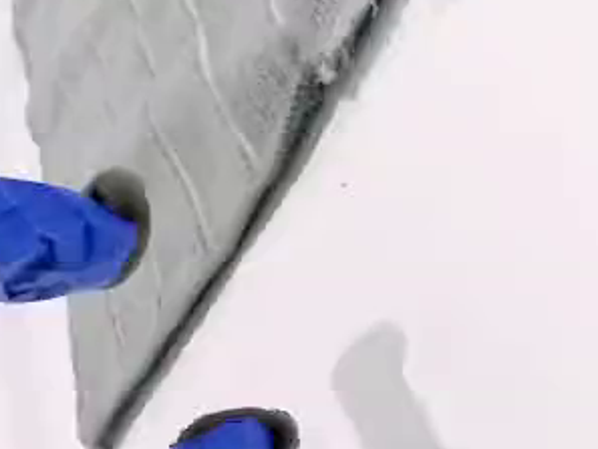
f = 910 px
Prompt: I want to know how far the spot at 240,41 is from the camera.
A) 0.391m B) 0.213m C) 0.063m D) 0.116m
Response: B

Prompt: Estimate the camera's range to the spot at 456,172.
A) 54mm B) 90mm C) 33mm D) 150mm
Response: D

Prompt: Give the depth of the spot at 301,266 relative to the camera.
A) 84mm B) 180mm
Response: B

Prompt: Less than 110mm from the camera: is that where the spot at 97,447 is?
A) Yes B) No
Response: B

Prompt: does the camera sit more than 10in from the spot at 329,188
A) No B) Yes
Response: A

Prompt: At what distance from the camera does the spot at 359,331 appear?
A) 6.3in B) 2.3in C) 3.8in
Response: A

